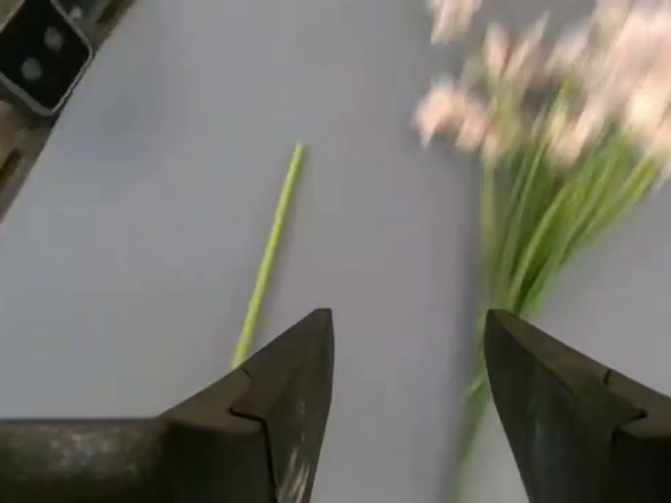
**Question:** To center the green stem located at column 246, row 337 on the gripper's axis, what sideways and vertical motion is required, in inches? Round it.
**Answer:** left by 3 inches; down by 2 inches

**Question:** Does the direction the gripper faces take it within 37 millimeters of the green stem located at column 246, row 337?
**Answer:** no

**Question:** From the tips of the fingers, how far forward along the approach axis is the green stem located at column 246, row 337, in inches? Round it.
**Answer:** approx. 3 inches

